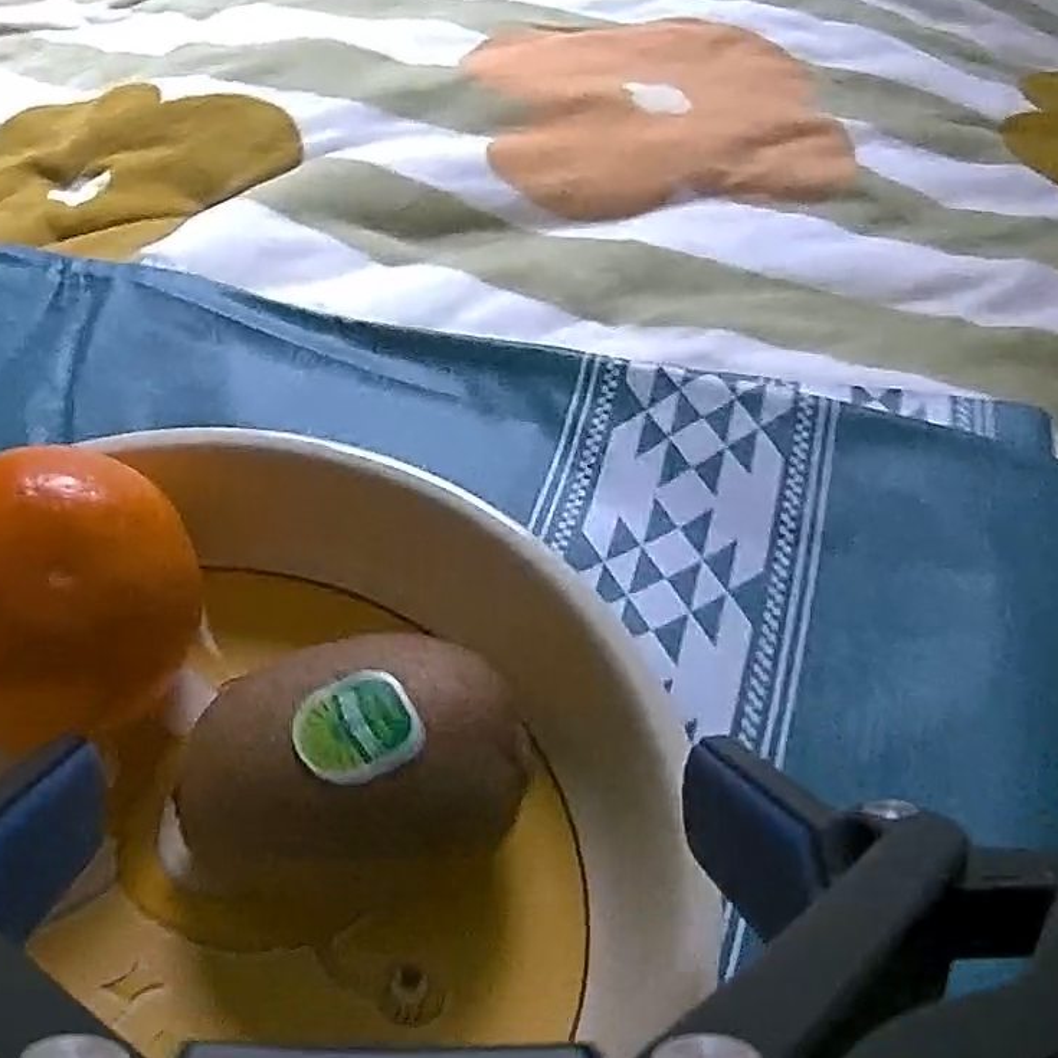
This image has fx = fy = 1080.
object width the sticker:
2.1 centimeters
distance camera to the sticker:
17.8 centimeters
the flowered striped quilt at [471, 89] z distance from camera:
72.0 centimeters
